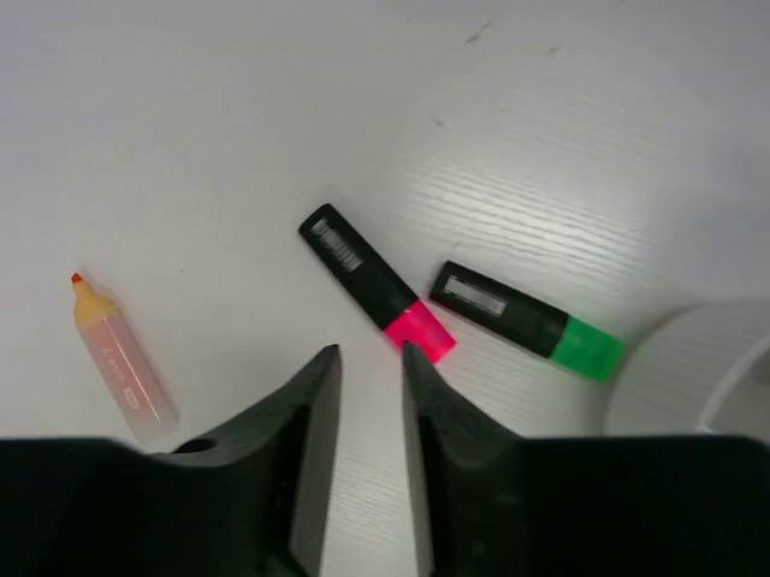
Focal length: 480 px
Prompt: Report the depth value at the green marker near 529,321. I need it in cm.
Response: 24.9 cm

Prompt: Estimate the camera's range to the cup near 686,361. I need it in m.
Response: 0.198 m

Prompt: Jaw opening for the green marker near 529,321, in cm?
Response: 2.5 cm

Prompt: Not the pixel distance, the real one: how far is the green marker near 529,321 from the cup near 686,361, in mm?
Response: 74 mm

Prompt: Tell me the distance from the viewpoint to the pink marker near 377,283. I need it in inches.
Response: 9.9 in

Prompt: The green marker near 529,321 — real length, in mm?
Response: 105 mm

